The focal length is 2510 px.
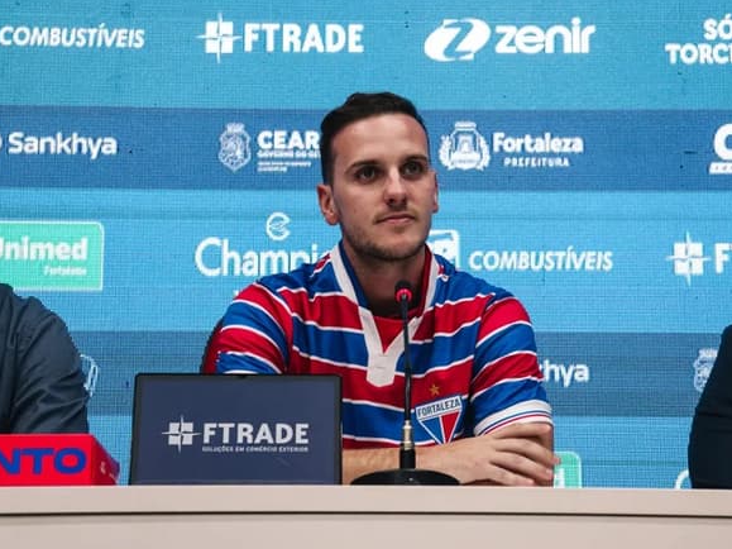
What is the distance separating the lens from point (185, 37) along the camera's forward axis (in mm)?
6351

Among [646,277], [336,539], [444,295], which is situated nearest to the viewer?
[336,539]

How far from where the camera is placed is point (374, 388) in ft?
16.2

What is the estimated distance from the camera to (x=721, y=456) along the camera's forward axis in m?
4.84

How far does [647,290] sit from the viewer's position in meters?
6.08

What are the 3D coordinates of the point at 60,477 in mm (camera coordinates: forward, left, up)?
(3194, 390, -259)

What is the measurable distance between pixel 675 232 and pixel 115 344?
4.56 feet

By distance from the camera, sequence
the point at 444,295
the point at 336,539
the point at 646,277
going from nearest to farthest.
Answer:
the point at 336,539
the point at 444,295
the point at 646,277

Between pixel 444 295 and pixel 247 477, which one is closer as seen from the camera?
pixel 247 477

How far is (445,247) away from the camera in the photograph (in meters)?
6.10

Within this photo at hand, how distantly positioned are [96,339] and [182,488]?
3.09m

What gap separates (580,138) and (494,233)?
344 mm

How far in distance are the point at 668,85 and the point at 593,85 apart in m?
0.19

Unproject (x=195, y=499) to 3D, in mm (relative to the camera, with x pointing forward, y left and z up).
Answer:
(2975, 202, -266)

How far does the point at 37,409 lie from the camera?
4576mm

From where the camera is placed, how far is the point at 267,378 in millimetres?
3475

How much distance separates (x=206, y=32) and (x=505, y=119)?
0.79 meters

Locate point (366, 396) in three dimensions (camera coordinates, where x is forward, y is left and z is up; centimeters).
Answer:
(492, 0, -24)

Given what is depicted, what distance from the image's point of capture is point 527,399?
485cm

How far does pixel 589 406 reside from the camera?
19.7 feet

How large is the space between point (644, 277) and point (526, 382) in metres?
1.26

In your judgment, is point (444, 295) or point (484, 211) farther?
point (484, 211)
